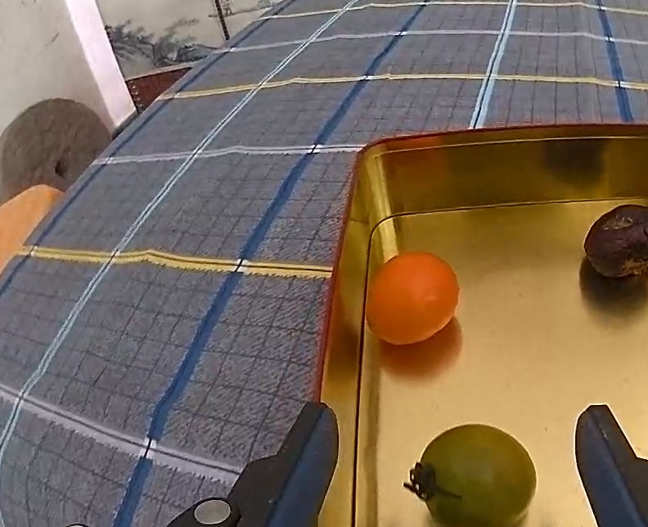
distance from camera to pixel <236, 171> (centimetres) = 33.7
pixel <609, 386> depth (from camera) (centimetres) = 16.5
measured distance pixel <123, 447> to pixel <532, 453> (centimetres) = 17.3
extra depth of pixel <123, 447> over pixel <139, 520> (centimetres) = 2.8
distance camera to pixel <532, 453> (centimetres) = 15.7
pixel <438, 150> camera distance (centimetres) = 22.7
